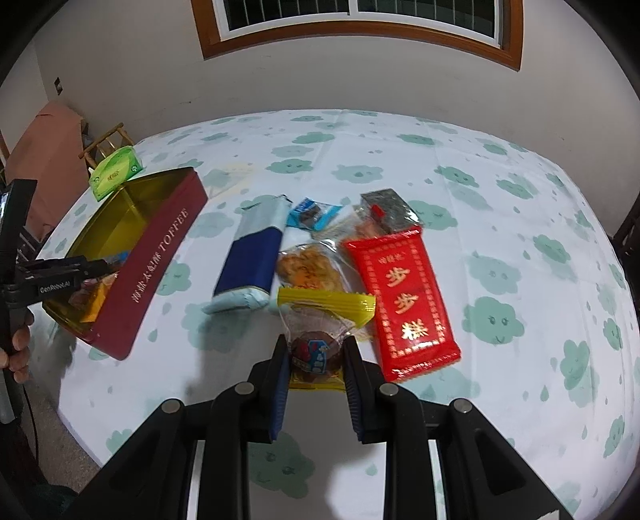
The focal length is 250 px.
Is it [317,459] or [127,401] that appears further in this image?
[127,401]

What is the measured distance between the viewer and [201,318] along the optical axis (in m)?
0.191

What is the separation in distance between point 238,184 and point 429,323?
0.922ft

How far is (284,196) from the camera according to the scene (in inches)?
8.85

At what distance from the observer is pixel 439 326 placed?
14.8 centimetres

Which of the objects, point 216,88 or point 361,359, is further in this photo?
point 216,88

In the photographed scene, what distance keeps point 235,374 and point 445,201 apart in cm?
27.6

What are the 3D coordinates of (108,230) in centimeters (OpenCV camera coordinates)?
(-31.8, -7.1, 27.3)

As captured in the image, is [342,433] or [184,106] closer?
[342,433]

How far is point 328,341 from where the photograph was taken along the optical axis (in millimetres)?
99

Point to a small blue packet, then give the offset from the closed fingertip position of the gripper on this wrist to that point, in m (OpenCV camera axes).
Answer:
[312,214], offset (-0.004, -0.093, 0.090)

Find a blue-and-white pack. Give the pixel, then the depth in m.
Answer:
(252, 260), 0.185 m

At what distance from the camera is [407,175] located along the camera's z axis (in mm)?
282

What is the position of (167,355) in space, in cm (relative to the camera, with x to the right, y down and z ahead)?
(-12.5, 6.7, 17.3)

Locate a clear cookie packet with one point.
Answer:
(307, 268)

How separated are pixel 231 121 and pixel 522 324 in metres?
0.662

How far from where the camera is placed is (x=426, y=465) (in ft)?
0.139

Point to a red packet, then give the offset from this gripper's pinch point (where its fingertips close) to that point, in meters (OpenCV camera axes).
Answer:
[404, 304], offset (0.059, -0.018, 0.027)

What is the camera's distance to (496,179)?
277mm

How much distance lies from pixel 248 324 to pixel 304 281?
57mm

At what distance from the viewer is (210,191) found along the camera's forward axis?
0.989ft
